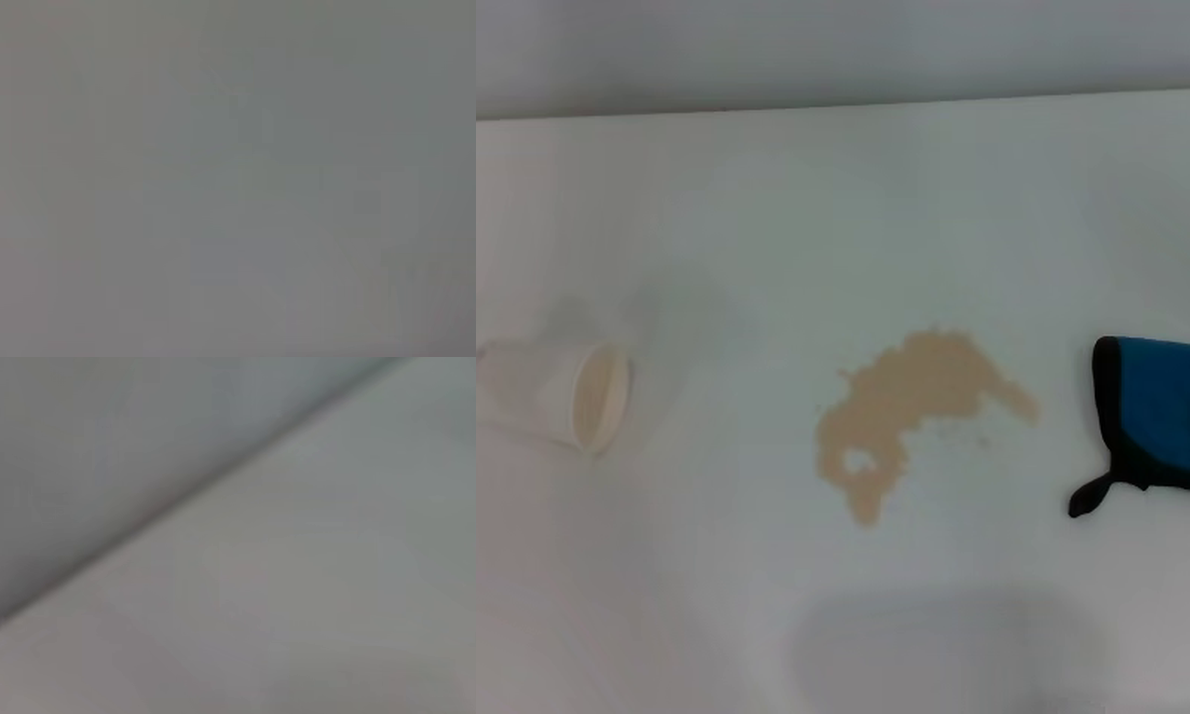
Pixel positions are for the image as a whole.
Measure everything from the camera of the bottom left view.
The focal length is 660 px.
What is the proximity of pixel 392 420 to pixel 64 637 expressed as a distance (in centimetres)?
37.4

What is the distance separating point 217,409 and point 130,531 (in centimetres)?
12.8

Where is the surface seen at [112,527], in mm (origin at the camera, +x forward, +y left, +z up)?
(509, 99, 6)

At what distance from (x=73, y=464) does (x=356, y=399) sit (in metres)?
0.32

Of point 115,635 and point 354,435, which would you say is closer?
point 115,635

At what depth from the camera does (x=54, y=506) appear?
45.5 centimetres

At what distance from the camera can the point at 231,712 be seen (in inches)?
14.82

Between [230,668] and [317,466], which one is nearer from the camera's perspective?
[230,668]

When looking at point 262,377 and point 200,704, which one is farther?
point 262,377

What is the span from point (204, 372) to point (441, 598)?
0.801 ft

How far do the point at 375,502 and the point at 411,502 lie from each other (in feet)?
0.09

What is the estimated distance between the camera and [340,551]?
0.48 metres

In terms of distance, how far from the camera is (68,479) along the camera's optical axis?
454 mm

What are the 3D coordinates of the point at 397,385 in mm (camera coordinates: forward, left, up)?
(684, -162, 153)

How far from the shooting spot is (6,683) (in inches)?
15.40

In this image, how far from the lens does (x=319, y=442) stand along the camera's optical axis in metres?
0.60

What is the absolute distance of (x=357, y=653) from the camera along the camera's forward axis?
409 mm

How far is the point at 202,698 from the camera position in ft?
1.26

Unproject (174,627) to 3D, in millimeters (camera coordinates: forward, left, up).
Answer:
(426, 41, -60)

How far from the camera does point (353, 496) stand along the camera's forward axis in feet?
1.76

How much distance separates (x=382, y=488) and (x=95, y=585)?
24.6 centimetres
